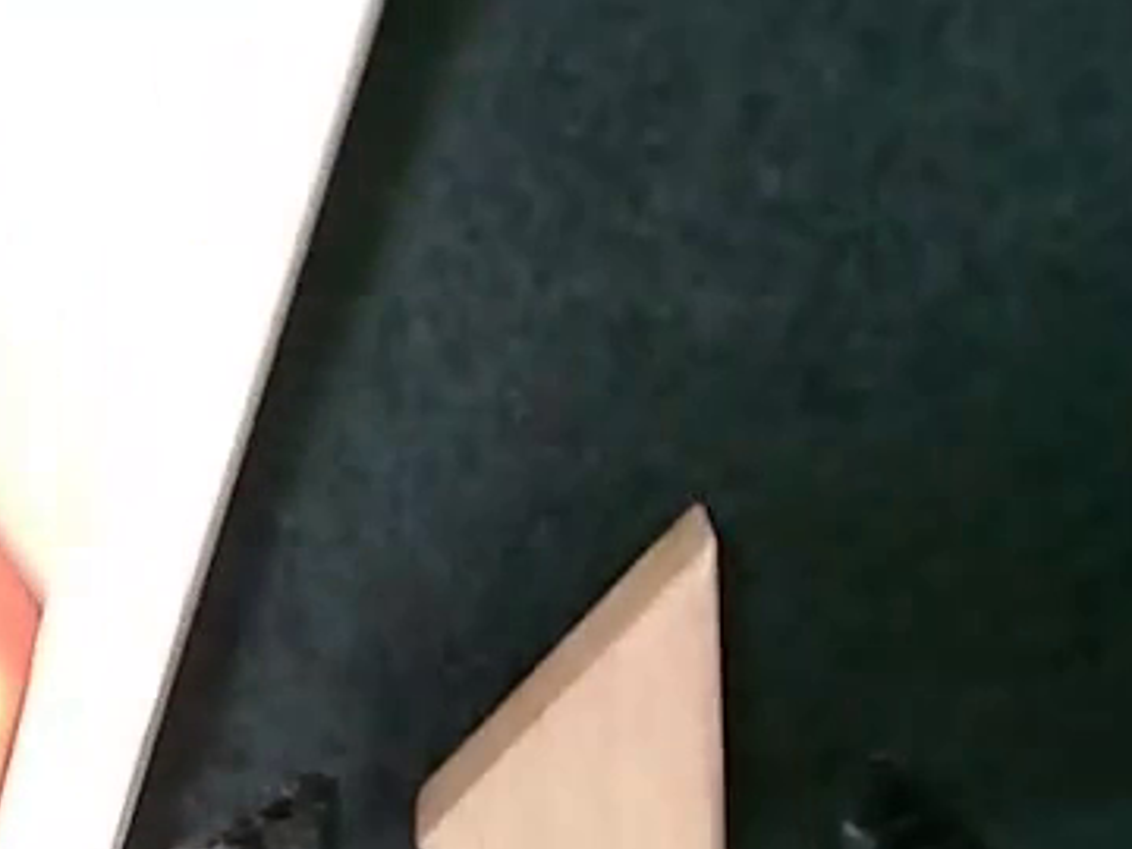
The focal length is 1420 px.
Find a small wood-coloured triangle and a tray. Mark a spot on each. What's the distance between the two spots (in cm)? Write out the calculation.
Small wood-coloured triangle: pixel (608, 778), depth ≈ 12.3 cm
Tray: pixel (86, 149), depth ≈ 10.0 cm
Offset in the image plane ≈ 6.1 cm
Depth offset = 12.3 − 10.0 = 2.3 cm
Total distance = √(offset in the image plane² + depth offset²) = √(6.1² + 2.3²) = 6.5 cm
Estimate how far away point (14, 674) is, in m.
0.118
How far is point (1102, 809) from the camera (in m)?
0.126
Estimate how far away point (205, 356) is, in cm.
10.4
